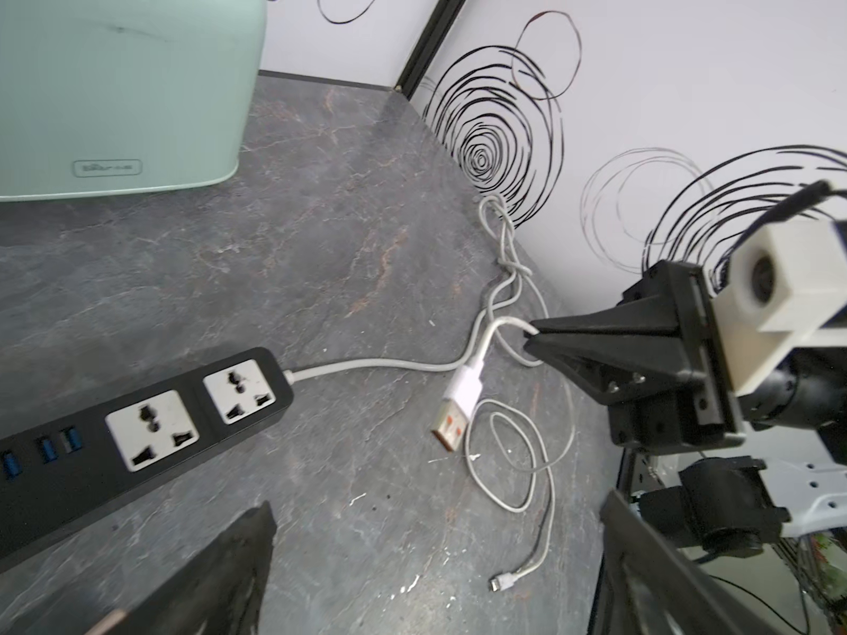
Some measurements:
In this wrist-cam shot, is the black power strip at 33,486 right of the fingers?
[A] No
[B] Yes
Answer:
[A]
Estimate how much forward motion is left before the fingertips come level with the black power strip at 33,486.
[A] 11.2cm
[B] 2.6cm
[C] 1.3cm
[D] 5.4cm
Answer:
[D]
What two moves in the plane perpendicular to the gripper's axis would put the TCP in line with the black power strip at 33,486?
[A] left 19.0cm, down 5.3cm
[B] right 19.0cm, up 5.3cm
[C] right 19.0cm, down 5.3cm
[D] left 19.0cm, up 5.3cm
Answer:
[A]
